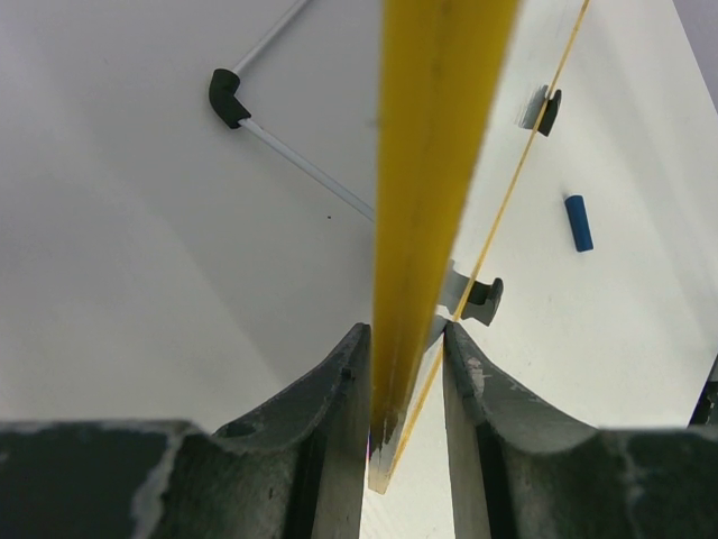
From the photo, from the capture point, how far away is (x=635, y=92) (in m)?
0.452

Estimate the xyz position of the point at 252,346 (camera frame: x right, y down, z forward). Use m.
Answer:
(-0.042, 0.031, 0.202)

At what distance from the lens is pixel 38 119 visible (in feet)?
0.584

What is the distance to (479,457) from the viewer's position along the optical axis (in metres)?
0.065

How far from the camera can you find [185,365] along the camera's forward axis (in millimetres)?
187

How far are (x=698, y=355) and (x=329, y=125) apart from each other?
0.411 metres

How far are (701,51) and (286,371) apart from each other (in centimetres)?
73.6

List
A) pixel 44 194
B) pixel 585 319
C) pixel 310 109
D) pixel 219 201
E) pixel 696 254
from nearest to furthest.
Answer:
pixel 44 194
pixel 219 201
pixel 310 109
pixel 585 319
pixel 696 254

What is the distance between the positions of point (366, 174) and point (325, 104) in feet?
0.129

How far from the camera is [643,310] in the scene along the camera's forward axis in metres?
0.381

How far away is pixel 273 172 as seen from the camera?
222 millimetres

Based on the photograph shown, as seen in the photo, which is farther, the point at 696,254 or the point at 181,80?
the point at 696,254

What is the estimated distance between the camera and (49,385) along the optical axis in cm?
16.5

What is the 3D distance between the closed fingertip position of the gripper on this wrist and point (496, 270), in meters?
0.159

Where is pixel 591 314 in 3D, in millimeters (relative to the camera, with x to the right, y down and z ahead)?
(170, 33, 338)

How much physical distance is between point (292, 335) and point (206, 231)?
5.5 cm

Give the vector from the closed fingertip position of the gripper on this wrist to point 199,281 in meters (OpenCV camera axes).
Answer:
(-0.076, -0.014, 0.047)

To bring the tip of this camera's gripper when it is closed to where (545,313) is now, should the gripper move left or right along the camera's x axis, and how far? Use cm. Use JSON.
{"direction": "right", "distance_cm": 10.8}

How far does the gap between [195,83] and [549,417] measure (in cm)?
19.6

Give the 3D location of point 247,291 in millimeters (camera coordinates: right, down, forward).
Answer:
(-45, 9, 205)

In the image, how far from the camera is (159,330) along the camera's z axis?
18.5 centimetres

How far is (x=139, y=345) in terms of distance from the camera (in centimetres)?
18.1

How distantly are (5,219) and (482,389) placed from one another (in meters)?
0.162

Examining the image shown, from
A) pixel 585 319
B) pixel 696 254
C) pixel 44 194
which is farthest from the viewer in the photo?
pixel 696 254

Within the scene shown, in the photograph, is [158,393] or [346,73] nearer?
[158,393]

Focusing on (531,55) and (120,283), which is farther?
(531,55)

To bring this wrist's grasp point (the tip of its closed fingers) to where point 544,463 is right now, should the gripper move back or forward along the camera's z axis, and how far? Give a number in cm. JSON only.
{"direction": "back", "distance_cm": 10.8}
